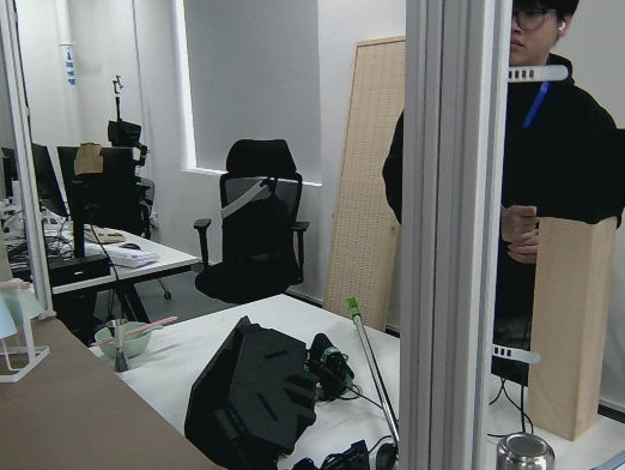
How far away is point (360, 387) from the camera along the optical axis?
1.178 meters

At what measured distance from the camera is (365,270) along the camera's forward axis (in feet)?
9.227

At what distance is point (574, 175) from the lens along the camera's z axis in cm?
88.9

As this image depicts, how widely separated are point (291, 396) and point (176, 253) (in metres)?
1.553

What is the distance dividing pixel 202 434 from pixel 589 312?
66.5 cm

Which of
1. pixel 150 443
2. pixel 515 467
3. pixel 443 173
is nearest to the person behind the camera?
pixel 443 173

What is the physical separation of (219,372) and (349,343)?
1.643ft

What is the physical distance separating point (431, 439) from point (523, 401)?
0.764 m

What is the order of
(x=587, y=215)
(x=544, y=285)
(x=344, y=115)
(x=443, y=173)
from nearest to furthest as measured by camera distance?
(x=443, y=173) < (x=587, y=215) < (x=544, y=285) < (x=344, y=115)

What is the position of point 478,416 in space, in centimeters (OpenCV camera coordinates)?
(11.9, 13.0, 39.2)

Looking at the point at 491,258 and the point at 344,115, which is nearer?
the point at 491,258

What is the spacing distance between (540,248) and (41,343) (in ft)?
3.400

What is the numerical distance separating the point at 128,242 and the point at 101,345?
1251 mm

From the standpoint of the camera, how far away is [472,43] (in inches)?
13.31

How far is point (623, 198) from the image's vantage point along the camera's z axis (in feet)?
2.765

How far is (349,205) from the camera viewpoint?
9.457 ft

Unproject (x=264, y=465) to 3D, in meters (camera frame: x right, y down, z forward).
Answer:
(-0.074, 0.351, 0.840)

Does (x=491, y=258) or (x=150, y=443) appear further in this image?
(x=150, y=443)

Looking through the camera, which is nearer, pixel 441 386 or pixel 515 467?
pixel 441 386

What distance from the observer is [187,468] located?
2.527ft

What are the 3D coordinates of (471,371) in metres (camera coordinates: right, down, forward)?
(0.108, 0.092, 0.373)

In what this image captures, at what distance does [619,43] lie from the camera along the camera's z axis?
212.8 centimetres

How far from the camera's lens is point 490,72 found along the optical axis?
339 mm
